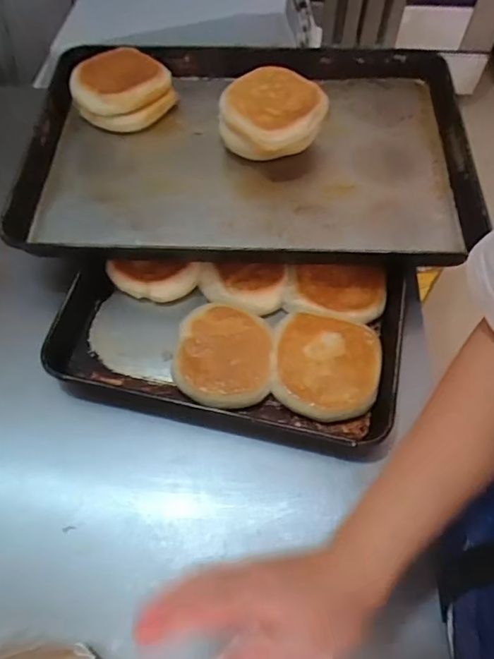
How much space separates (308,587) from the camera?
1.058ft

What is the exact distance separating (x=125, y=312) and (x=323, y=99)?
38.1 cm

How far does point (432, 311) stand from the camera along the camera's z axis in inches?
26.06

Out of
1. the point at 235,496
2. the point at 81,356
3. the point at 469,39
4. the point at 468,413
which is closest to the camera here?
the point at 468,413

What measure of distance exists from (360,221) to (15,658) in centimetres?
59.5

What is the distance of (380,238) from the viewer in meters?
0.645

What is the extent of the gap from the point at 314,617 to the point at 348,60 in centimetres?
76.8

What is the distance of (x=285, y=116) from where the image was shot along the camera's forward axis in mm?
643

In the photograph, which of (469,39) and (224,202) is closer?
(224,202)

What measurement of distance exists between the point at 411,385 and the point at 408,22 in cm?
152.9

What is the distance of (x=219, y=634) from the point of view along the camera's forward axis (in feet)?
0.995

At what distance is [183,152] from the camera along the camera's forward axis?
2.431ft

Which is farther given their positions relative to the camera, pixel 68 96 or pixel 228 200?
pixel 68 96

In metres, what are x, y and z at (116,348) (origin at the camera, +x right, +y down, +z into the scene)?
(-0.166, 0.025, 0.629)

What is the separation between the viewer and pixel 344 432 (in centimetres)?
56.7

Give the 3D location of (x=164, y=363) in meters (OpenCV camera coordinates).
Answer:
(-0.102, 0.043, 0.615)

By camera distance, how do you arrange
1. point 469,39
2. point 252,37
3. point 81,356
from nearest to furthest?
point 81,356 → point 252,37 → point 469,39

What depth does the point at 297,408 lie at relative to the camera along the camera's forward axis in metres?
0.566

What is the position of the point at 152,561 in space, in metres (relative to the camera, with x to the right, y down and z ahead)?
(-0.097, 0.240, 0.510)

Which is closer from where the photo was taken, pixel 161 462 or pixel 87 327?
pixel 161 462

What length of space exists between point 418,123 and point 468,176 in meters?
0.142

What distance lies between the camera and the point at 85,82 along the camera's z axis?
0.782m

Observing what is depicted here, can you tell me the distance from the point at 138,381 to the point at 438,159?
520 millimetres
